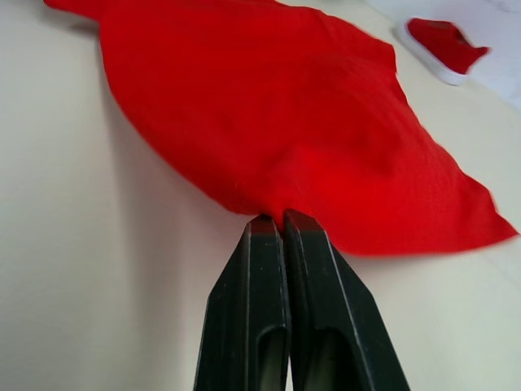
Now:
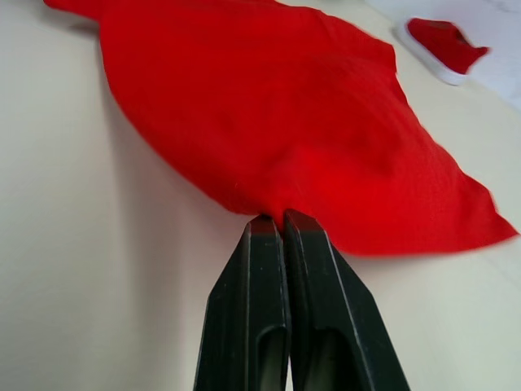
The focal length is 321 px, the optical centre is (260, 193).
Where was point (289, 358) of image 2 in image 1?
on the gripper
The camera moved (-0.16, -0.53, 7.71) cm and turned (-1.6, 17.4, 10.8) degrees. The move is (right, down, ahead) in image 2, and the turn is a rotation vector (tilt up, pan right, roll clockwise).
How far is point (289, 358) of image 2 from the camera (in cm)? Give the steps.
Match in image 1: it moves with the camera, so can't triangulate
Depth by eye ≈ 6.2 cm
